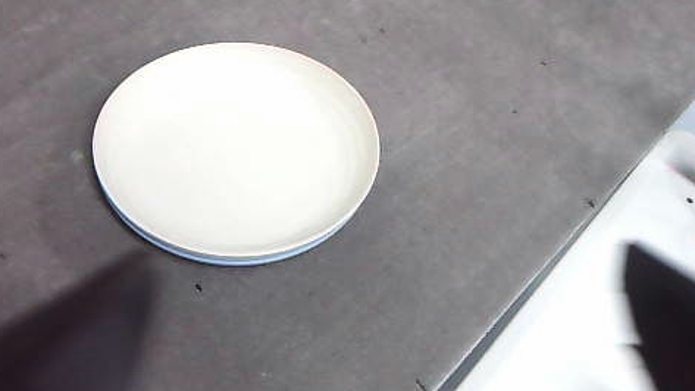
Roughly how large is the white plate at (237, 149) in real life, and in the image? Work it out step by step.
Physical size ≈ 20.9 cm
Opposite edges: (93, 153), (378, 153)
Size in the image = 378 - 93 = 285 px
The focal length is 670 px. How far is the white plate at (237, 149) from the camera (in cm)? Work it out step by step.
Depth = focal length · physical size / size in the image = 670 · 20.9 / 285 = 49.1 cm
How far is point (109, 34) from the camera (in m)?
0.56
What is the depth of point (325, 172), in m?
0.52
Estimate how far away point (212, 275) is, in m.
0.45
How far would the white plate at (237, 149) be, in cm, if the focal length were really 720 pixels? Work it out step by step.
Depth = focal length · physical size / size in the image = 720 · 20.9 / 285 = 52.8 cm
